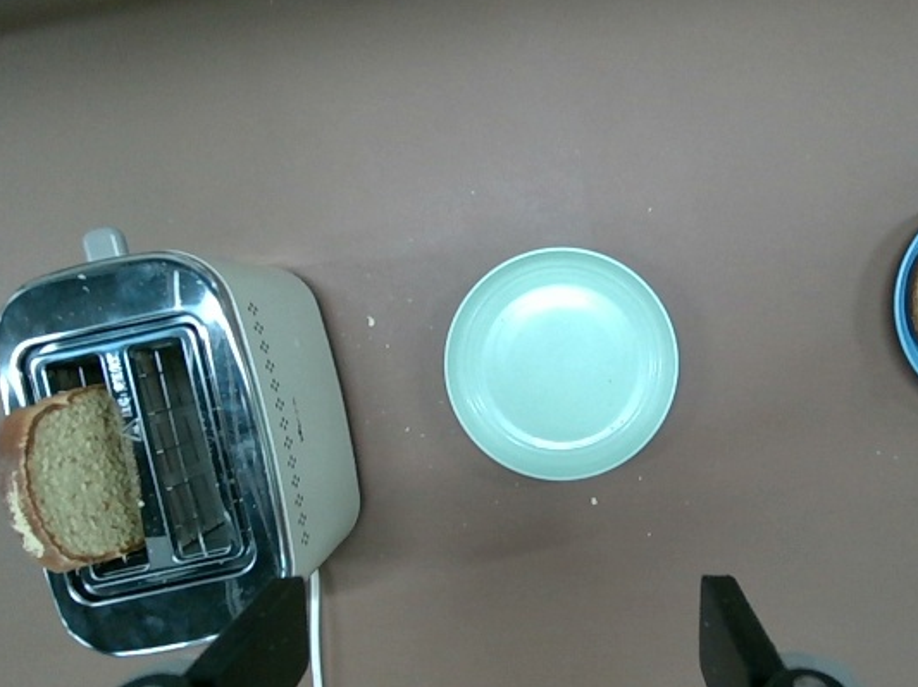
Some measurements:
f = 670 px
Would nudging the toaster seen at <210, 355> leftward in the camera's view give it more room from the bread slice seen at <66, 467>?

no

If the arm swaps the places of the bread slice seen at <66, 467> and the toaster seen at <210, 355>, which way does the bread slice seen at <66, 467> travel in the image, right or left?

right

